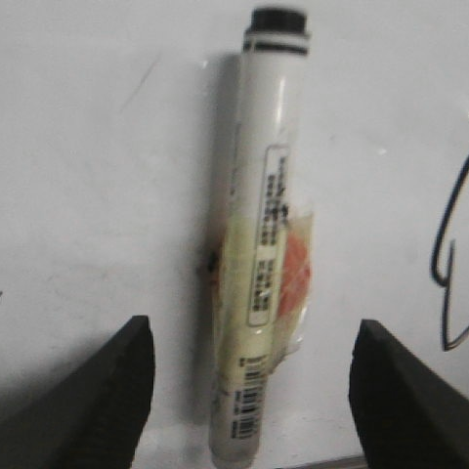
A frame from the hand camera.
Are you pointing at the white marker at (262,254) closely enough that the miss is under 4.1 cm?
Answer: yes
